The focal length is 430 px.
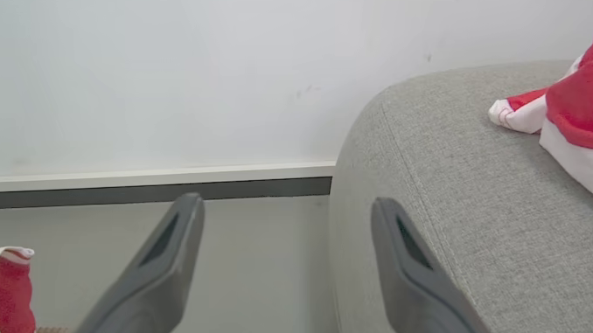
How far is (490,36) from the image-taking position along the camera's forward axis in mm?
627

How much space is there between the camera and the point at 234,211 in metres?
0.76

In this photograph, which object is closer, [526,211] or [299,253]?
[526,211]

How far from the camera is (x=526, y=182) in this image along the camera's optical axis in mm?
255

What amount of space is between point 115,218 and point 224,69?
0.34 meters

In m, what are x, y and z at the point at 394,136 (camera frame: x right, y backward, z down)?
(0.078, -0.346, -0.024)

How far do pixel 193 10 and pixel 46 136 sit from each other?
0.34m

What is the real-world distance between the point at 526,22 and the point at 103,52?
24.03 inches

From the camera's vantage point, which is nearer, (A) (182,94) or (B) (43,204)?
(A) (182,94)

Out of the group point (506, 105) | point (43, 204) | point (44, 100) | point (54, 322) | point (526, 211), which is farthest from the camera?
point (43, 204)

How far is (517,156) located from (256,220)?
52.4 cm

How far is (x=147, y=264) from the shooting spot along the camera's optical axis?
8.5 centimetres

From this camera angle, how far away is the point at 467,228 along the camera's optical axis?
247 millimetres

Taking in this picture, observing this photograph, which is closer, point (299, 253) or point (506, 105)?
point (506, 105)

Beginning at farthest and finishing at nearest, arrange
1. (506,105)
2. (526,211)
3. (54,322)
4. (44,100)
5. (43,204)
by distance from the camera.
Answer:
(43,204), (44,100), (54,322), (506,105), (526,211)

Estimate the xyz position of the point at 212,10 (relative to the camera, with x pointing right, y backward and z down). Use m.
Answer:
(-0.116, -0.592, -0.214)

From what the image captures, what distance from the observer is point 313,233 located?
71.4 centimetres

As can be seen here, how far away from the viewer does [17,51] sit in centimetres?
61.4

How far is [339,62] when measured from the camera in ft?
2.11

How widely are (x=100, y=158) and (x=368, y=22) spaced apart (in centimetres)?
49.1

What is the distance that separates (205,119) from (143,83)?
0.11m

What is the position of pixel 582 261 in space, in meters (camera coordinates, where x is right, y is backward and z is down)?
(0.139, -0.205, 0.046)

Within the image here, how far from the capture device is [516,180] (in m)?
0.26
